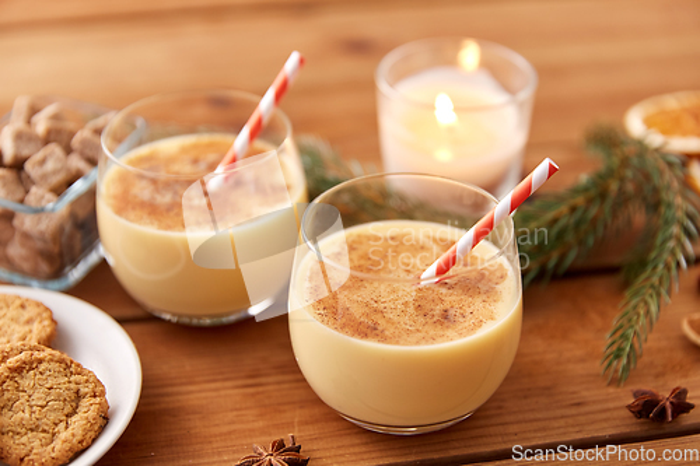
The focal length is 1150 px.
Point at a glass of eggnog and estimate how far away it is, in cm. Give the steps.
Pixel: (401, 314)
Edge pixels: (389, 174), (417, 431)
Size in pixels = sqrt((417 - 389)^2 + (431 - 174)^2) = 259 px
Actual size: about 10.2 cm
Depth = focal length * actual size / size in pixels = 1150 * 10.2 / 259 = 45.3 cm
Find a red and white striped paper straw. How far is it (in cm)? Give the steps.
Pixel: (492, 219)
Edge pixels: (422, 279), (553, 163)
Size in pixels = sqrt((553 - 422)^2 + (279 - 163)^2) = 175 px
Actual size: about 6.8 cm
Depth = focal length * actual size / size in pixels = 1150 * 6.8 / 175 = 44.7 cm
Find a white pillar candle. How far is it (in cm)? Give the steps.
Pixel: (455, 125)
Edge pixels: (378, 104), (524, 143)
Size in pixels = sqrt((524 - 378)^2 + (143 - 104)^2) = 151 px
Actual size: about 7.9 cm
Depth = focal length * actual size / size in pixels = 1150 * 7.9 / 151 = 60.2 cm
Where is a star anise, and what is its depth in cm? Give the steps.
Pixel: (660, 405)
Edge pixels: (627, 406), (693, 405)
Size in pixels = sqrt((693 - 627)^2 + (406 - 405)^2) = 66 px
Actual size: about 2.7 cm
Depth = focal length * actual size / size in pixels = 1150 * 2.7 / 66 = 47.0 cm
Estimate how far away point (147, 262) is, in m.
0.516
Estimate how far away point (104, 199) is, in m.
0.528
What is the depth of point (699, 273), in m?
0.570
